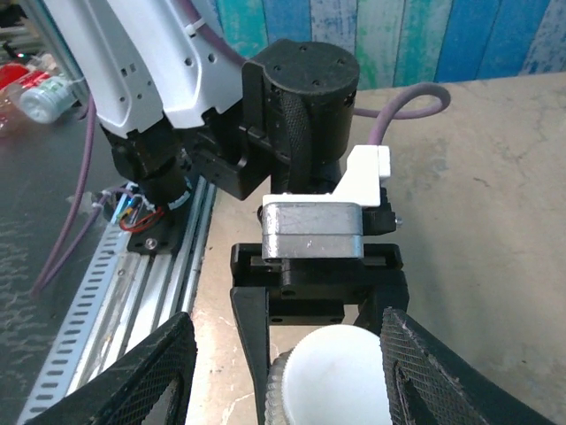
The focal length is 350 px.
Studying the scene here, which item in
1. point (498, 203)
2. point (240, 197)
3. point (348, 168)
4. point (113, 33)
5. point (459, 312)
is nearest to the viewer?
point (348, 168)

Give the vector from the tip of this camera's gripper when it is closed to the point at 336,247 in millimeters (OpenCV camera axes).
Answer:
(20, -18, 41)

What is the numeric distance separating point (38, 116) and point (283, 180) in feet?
2.202

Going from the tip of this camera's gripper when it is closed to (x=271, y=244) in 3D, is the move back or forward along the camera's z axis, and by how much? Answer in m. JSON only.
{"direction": "forward", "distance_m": 0.042}

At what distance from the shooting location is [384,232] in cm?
15.2

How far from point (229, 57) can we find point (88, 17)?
14.7cm

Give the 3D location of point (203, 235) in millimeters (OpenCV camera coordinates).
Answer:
(-105, 34, 462)

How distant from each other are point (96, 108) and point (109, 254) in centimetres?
19.2

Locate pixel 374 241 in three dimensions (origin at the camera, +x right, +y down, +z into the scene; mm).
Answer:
(111, 37, 422)

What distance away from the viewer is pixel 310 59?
20.1 cm

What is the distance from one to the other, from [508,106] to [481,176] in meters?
0.184

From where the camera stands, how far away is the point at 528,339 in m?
0.327

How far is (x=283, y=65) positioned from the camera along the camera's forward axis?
7.82 inches

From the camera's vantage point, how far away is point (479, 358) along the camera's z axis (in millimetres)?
322

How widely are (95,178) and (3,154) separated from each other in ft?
0.766

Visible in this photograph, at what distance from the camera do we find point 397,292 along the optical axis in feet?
0.617

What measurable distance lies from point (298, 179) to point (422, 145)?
1.243ft

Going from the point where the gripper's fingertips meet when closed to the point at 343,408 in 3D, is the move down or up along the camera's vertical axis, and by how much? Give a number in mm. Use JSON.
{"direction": "down", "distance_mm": 28}

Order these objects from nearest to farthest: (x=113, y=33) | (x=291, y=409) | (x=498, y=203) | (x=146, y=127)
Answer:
(x=291, y=409), (x=113, y=33), (x=146, y=127), (x=498, y=203)

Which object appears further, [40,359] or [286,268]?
[40,359]

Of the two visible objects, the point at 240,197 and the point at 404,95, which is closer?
the point at 404,95

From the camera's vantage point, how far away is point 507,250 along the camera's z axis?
0.392 meters

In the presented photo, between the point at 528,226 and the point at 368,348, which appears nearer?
the point at 368,348

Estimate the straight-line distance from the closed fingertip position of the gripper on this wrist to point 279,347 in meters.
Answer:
0.275

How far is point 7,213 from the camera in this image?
1.740 feet

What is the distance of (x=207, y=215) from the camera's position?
1.590 ft

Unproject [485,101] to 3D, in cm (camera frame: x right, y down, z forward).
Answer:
(34.3, -18.4, 58.0)
